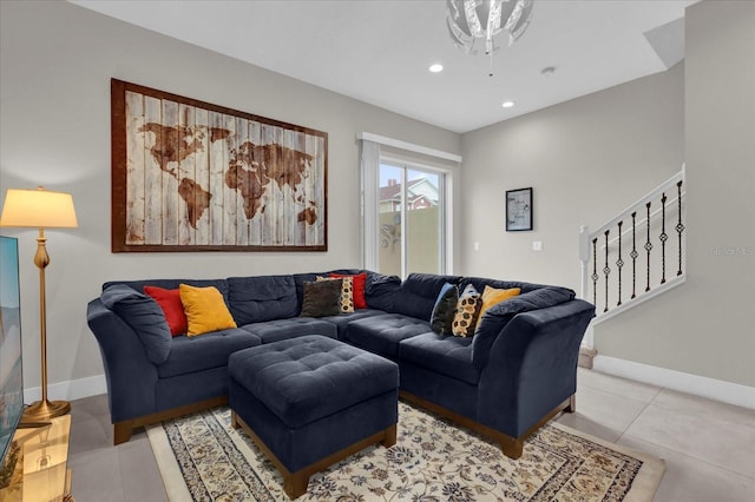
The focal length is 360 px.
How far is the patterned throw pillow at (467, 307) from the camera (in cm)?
258.6
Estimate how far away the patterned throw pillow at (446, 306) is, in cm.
273.2
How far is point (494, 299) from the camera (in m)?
2.58
